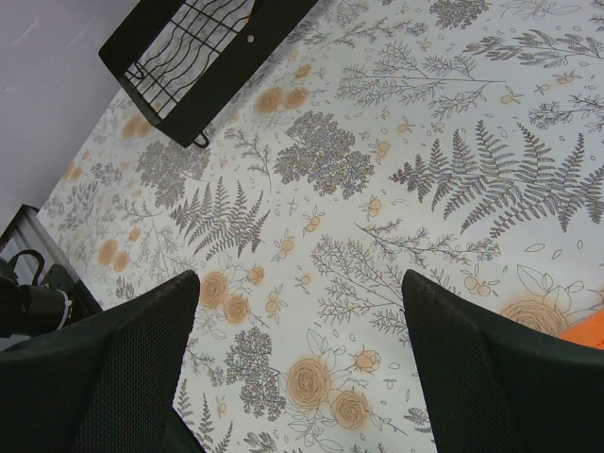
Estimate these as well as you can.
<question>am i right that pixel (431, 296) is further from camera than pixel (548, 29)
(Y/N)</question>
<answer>N</answer>
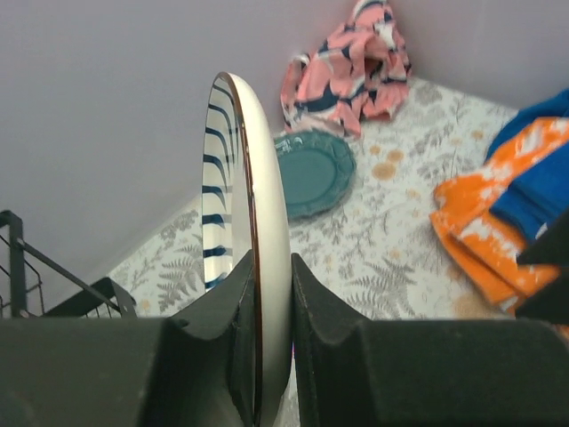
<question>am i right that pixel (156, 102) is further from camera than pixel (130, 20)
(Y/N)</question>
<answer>Y</answer>
